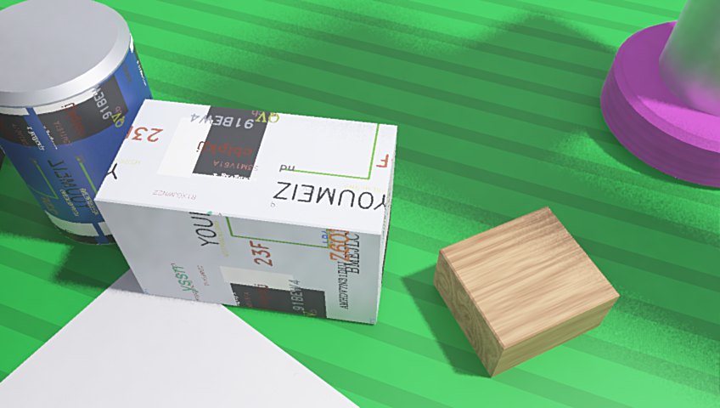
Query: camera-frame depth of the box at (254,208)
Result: About 25.5 cm.
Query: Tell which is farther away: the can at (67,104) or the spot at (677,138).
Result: The spot at (677,138).
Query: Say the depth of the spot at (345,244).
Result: About 25.8 cm.
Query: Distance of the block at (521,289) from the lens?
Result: About 28.8 cm.
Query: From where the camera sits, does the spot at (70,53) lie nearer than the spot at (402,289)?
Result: Yes.
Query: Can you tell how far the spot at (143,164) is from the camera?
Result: About 27.0 cm.
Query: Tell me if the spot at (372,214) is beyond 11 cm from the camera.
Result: Yes.
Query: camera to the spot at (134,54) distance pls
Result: About 28.7 cm.
